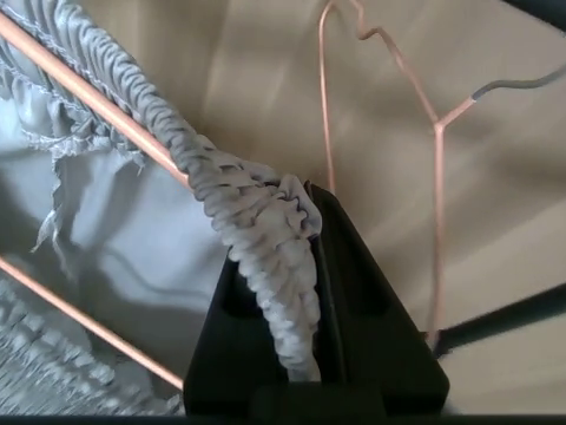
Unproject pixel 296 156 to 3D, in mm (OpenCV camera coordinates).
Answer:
(22, -91, 625)

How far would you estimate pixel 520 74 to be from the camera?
1.476ft

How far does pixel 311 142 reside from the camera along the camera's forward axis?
592mm

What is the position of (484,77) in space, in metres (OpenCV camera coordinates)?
(0.237, -0.159, 0.460)

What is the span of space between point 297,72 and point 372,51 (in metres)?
0.096

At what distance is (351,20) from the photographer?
0.435 meters

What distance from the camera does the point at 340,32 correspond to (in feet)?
1.465

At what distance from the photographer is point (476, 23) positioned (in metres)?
0.416

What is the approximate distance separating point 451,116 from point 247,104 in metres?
0.274

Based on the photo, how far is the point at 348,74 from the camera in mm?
489

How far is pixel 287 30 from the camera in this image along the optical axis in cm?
45.2

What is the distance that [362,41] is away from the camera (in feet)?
1.487

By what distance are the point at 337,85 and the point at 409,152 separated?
0.506ft

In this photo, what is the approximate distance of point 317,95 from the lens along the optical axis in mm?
522

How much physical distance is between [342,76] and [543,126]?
260 mm

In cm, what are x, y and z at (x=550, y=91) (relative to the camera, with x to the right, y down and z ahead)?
(31.2, -14.1, 45.9)

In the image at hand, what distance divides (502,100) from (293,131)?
274 mm

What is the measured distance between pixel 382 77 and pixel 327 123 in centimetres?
10.3
